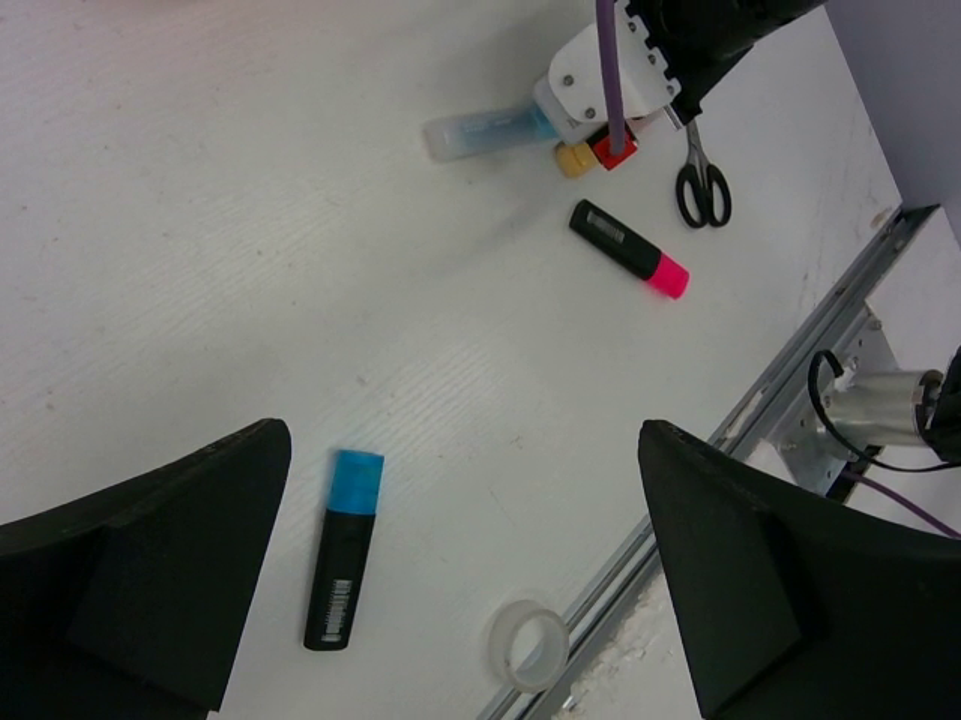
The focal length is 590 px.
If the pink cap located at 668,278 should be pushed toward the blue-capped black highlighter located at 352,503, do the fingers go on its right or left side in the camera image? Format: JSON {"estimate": "right"}
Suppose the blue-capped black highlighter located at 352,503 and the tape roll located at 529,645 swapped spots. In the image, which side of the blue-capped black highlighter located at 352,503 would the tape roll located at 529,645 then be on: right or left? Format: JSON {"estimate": "left"}
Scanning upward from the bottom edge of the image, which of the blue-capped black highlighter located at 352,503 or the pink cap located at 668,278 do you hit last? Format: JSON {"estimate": "the pink cap"}
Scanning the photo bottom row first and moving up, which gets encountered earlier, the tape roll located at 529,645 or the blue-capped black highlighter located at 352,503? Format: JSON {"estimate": "the tape roll"}
